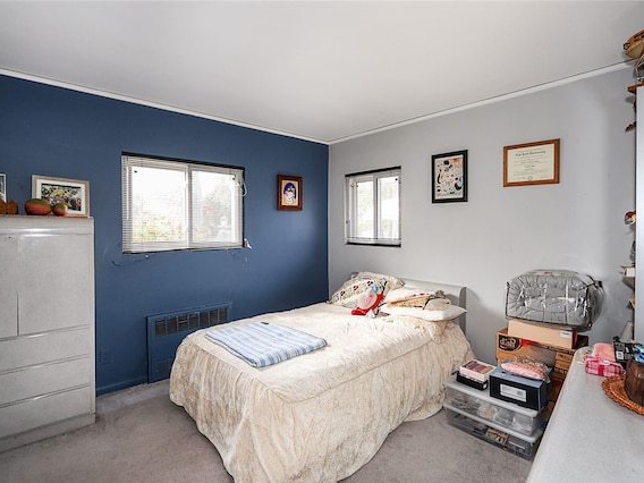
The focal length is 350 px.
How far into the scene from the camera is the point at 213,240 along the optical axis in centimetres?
385

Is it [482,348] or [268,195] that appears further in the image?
[268,195]

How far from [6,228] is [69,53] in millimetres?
1237

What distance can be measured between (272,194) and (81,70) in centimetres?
211

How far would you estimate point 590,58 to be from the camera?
2386mm

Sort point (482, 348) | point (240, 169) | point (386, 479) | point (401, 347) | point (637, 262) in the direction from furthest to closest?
point (240, 169) > point (482, 348) > point (401, 347) > point (386, 479) > point (637, 262)

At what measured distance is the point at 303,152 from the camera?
455cm

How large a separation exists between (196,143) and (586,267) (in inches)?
145

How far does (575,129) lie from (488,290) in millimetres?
1500

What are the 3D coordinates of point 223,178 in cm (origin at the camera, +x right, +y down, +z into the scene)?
(-108, -70, 391)

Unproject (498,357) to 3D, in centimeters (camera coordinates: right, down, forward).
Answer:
(142, 93, 278)

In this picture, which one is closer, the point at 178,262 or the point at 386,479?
the point at 386,479

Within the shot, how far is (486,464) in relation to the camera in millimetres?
2127

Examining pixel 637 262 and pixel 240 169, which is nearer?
pixel 637 262

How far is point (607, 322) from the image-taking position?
2.56m

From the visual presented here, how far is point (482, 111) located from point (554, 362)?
87.4 inches

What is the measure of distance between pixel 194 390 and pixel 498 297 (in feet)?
8.71

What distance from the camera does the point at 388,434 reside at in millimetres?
2423

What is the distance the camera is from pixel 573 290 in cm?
245

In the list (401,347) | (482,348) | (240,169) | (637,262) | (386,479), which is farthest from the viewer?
(240,169)

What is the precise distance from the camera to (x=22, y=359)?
2.41 meters

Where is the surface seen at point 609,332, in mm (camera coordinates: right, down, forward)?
(2148, 681, 2554)

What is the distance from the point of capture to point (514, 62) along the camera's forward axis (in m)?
2.46
